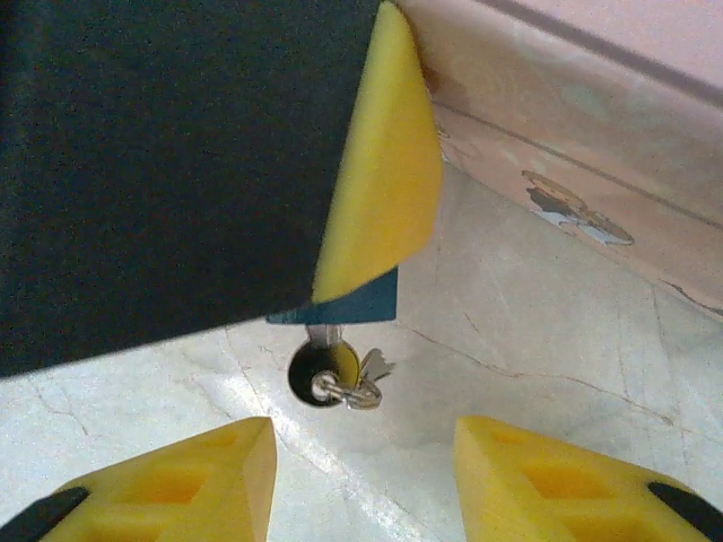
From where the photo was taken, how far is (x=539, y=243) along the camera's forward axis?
12.1cm

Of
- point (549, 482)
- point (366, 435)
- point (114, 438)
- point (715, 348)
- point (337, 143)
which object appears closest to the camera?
point (337, 143)

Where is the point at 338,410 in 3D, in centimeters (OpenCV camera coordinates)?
(-0.6, 4.3, 13.7)

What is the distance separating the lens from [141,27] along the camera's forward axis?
0.04m

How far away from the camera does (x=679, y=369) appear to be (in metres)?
0.11

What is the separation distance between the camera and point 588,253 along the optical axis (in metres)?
0.12

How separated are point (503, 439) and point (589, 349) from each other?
2.00 inches

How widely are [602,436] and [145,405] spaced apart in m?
0.15

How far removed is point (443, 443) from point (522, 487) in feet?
0.21

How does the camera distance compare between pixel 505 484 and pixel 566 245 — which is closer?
pixel 505 484

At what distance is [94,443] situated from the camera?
169mm

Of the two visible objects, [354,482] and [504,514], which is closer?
[504,514]

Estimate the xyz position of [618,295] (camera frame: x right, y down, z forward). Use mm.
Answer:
(68, 6, 114)

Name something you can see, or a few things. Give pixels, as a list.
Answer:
- small ring [339,390]
- padlock [345,303]

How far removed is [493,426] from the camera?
8.4cm

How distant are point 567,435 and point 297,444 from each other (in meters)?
0.08

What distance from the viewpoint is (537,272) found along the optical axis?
0.397ft

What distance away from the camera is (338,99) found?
0.05 m
